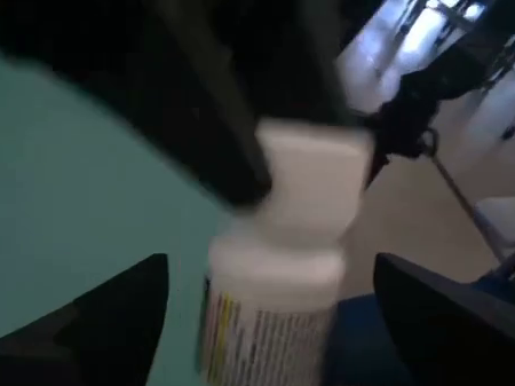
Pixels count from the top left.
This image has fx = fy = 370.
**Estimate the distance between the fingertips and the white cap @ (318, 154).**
Roughly 4.3 cm

